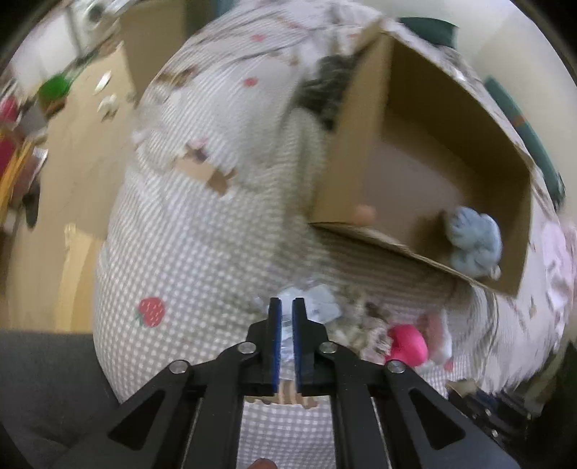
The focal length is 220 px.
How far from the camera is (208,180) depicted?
19.1 cm

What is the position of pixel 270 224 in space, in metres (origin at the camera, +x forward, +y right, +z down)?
(0.185, -0.013, -0.018)

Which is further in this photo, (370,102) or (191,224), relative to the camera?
(191,224)

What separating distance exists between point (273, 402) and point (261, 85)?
357 mm

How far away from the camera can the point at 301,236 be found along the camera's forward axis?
0.192 meters

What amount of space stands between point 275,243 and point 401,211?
154 millimetres

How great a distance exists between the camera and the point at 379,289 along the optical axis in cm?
19.6

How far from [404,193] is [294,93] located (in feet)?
0.634

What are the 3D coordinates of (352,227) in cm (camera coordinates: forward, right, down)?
(12.5, 3.9, -1.0)

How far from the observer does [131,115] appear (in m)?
0.719

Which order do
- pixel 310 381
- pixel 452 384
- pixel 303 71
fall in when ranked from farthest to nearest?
pixel 303 71 → pixel 452 384 → pixel 310 381

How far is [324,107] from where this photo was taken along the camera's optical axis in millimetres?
240

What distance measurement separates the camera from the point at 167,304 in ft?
0.508

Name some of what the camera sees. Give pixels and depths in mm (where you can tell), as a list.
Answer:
- floor [72,162]
- dark cloth [325,94]: 227 mm
- clear plastic packet [317,303]
- peach roll [364,215]: 209 mm

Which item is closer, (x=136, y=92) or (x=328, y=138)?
(x=328, y=138)

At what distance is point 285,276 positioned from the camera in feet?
0.586

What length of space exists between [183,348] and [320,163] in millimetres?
219

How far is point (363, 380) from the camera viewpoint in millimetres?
62
